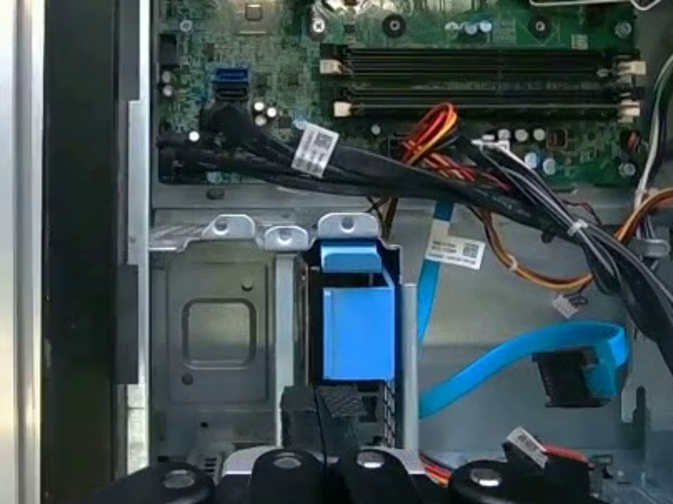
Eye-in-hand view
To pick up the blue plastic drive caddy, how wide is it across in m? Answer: approx. 0.022 metres
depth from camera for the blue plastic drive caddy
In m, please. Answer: approx. 0.189 metres
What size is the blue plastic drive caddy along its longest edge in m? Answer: approx. 0.040 metres
